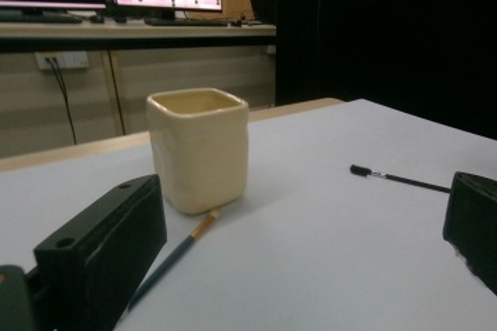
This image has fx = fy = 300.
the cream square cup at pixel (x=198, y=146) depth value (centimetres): 27.0
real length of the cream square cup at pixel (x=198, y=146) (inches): 5.3
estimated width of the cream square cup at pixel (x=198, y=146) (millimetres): 94
